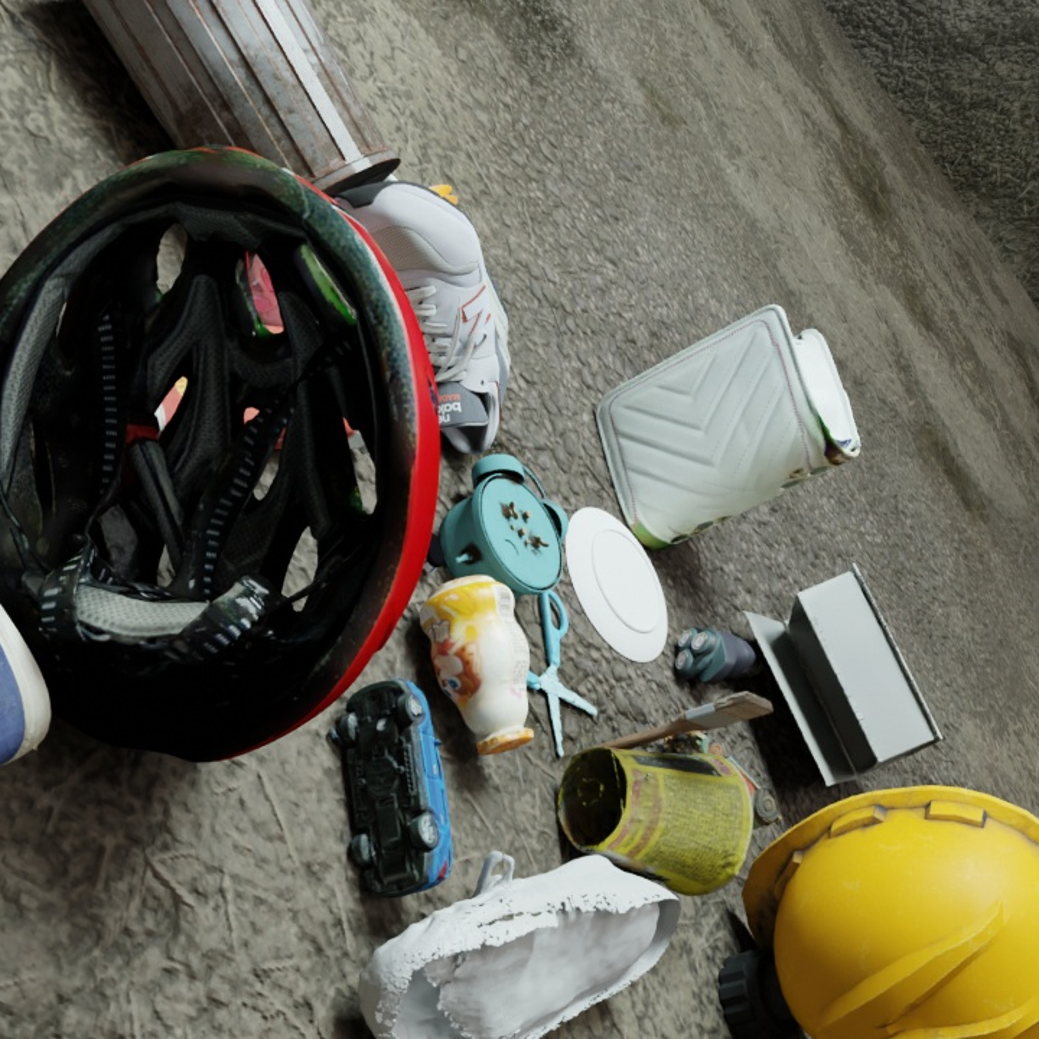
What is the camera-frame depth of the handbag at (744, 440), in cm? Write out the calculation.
Edge pixels: (612, 481), (838, 369)
Physical span across the view ~ 21.4 cm
Apparent span = sqrt((838 - 612)**2 + (481 - 369)**2) = 252 px
Focal length ~ 1320 px
Distance = focal length * physical span / apparent span = 1320 * 21.4 / 252 = 112.1 cm
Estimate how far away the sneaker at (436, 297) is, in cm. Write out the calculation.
Edge pixels: (369, 183), (490, 447)
Physical span across the view ~ 19.6 cm
Apparent span = sqrt((490 - 369)**2 + (447 - 183)**2) = 290 px
Distance = focal length * physical span / apparent span = 1320 * 19.6 / 290 = 89.2 cm
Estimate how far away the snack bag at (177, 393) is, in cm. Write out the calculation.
Edge pixels: (96, 330), (283, 328)
Physical span across the view ~ 11.0 cm
Apparent span = sqrt((283 - 96)**2 + (330 - 328)**2) = 187 px
Distance = focal length * physical span / apparent span = 1320 * 11.0 / 187 = 77.6 cm
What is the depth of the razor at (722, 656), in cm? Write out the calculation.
Edge pixels: (674, 656), (760, 655)
Physical span across the view ~ 7.4 cm
Apparent span = sqrt((760 - 674)**2 + (656 - 655)**2) = 86 px
Distance = focal length * physical span / apparent span = 1320 * 7.4 / 86 = 113.6 cm
